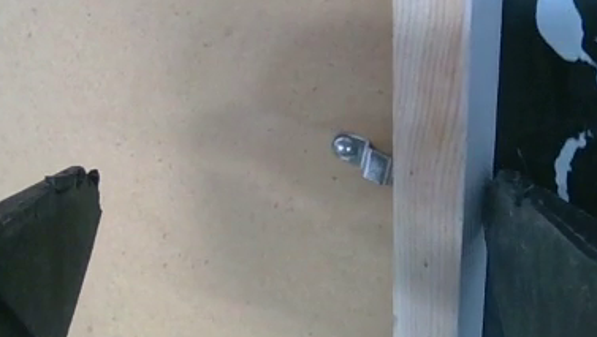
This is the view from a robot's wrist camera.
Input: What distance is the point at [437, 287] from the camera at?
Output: Approx. 15.4 centimeters
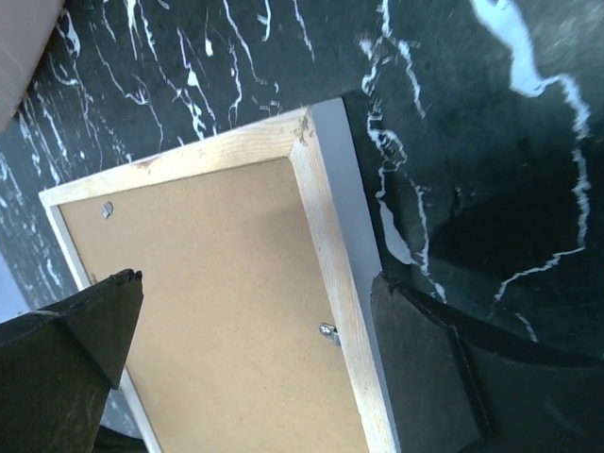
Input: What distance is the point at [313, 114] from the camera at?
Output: Approx. 14.5 centimeters
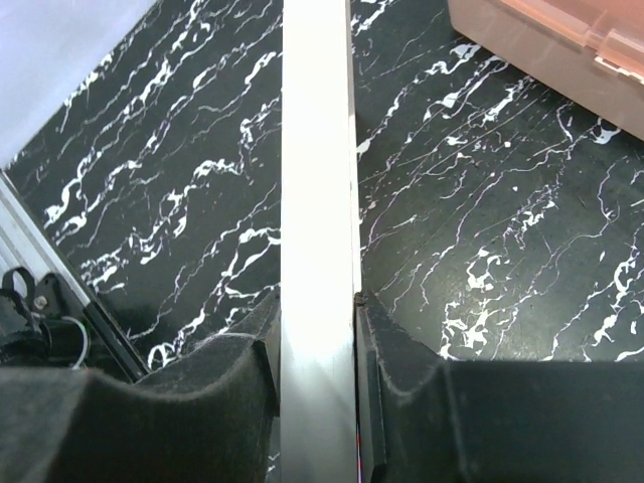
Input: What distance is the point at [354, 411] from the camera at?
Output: Approx. 11.7 centimeters
